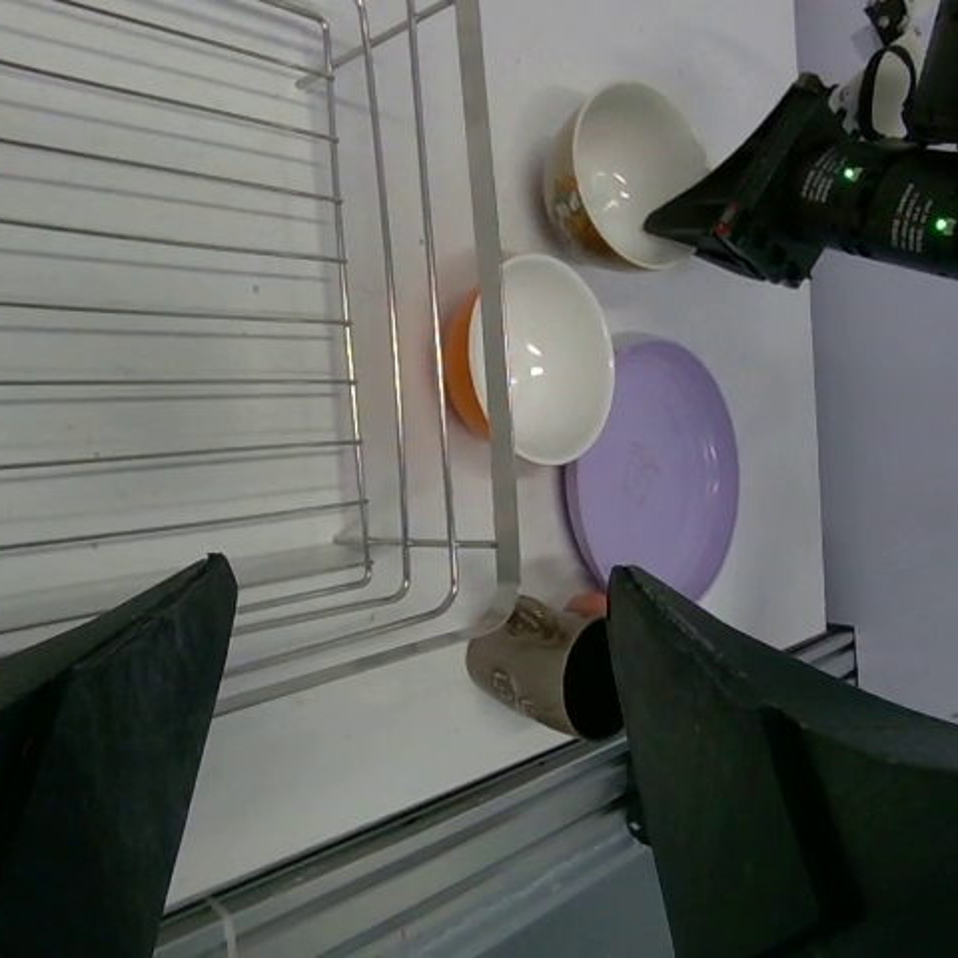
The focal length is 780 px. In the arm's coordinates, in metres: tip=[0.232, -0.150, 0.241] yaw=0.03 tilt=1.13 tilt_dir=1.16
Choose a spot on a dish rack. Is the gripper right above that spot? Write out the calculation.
Dish rack: at (152, 244)
Where the gripper would land: (63, 555)
Gap right in the image ≈ 0.029 m
Gap up in the image ≈ 0.139 m
Image right, in the arm's axes = (cos(yaw), sin(yaw)) = (cos(0.03), sin(0.03)) = (1.000, 0.030)
Image up, in the arm's axes = (-sin(yaw), cos(yaw)) = (-0.030, 1.000)
Move = gap right × image right + gap up × image up = 0.029 × (1.000, 0.030) + 0.139 × (-0.030, 1.000) = (0.025, 0.140) m
Target = tip + move = (0.232, -0.150) + (0.025, 0.140) = (0.257, -0.010) m
Distance to move = √(0.025² + 0.140²) = 0.142 m
Lined up (within 0.02 m)? 0.142 ≥ 0.02, so no
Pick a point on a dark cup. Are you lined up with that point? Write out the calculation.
Dark cup: at (541, 663)
Where the gripper would land: (63, 555)
Gap right in the image ≈ 0.215 m
Gap up in the image ≈ -0.054 m
Image right, in the arm's axes = (cos(yaw), sin(yaw)) = (cos(0.03), sin(0.03)) = (1.000, 0.030)
Image up, in the arm's axes = (-sin(yaw), cos(yaw)) = (-0.030, 1.000)
Move = gap right × image right + gap up × image up = 0.215 × (1.000, 0.030) + (-0.054) × (-0.030, 1.000) = (0.217, -0.048) m
Target = tip + move = (0.232, -0.150) + (0.217, -0.048) = (0.449, -0.198) m
Distance to move = √(0.217² + (-0.048)²) = 0.222 m
Lined up (within 0.02 m)? 0.222 ≥ 0.02, so no
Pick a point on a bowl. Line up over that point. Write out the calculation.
Bowl: at (625, 154)
Where the gripper would land: (63, 555)
Gap right in the image ≈ 0.318 m
Gap up in the image ≈ 0.265 m
Image right, in the arm's axes = (cos(yaw), sin(yaw)) = (cos(0.03), sin(0.03)) = (1.000, 0.030)
Image up, in the arm's axes = (-sin(yaw), cos(yaw)) = (-0.030, 1.000)
Move = gap right × image right + gap up × image up = 0.318 × (1.000, 0.030) + 0.265 × (-0.030, 1.000) = (0.310, 0.275) m
Target = tip + move = (0.232, -0.150) + (0.310, 0.275) = (0.542, 0.125) m
Distance to move = √(0.310² + 0.275²) = 0.414 m
Lined up already (within 0.02 m)? 0.414 ≥ 0.02, so no
